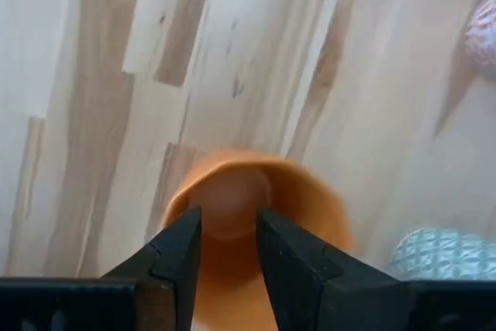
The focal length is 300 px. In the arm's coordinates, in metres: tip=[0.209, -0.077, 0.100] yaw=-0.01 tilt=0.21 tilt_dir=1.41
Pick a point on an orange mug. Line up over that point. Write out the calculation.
Orange mug: at (238, 182)
Where the gripper would land: (215, 173)
Offset right in the picture ≈ 0.017 m
Offset up in the picture ≈ -0.007 m
Picture right, in the arm's axes = (cos(yaw), sin(yaw)) = (cos(-0.01), sin(-0.01)) = (1.000, -0.010)
Picture up, in the arm's axes = (-sin(yaw), cos(yaw)) = (0.010, 1.000)
Move = offset right × picture right + offset up × picture up = 0.017 × (1.000, -0.010) + (-0.007) × (0.010, 1.000) = (0.017, -0.007) m
New position = tip + move = (0.209, -0.077) + (0.017, -0.007) = (0.226, -0.084) m
Distance to move = √(0.017² + (-0.007)²) = 0.018 m
Lined up before moving (within 0.02 m)? 0.018 < 0.02, so yes
